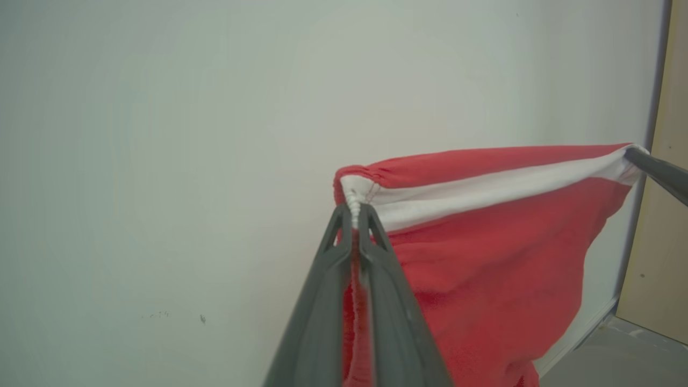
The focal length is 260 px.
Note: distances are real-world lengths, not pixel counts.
How far from the point at column 116, row 61 is the point at column 73, row 140?
2.7 inches
camera to the point at column 73, row 140 distance pls
7.4 inches
distance from camera to the point at column 65, row 34?
7.2 inches
camera distance: the point at column 210, row 330 less than the point at column 116, row 61?
no
How far away does the point at column 245, row 190 sit from the point where this was shot?
9.8 inches
Range to the point at column 276, row 111?
10.2 inches
